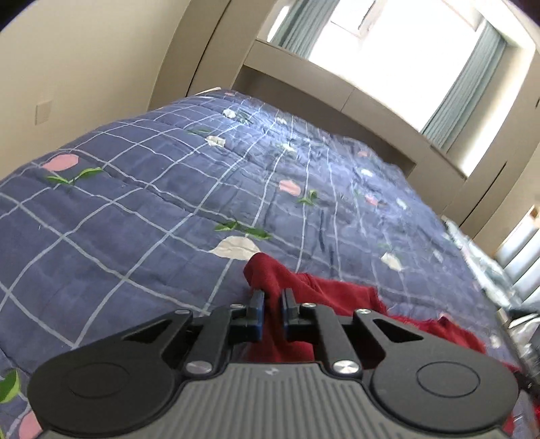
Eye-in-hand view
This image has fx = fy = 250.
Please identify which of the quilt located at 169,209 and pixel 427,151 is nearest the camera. quilt located at 169,209
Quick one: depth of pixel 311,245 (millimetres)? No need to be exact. 327
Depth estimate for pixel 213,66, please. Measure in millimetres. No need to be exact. 1320
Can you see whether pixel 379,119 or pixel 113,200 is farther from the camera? pixel 379,119
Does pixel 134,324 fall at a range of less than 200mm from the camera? yes
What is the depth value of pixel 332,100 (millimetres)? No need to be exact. 1408
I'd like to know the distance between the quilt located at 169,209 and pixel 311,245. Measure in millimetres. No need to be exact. 183
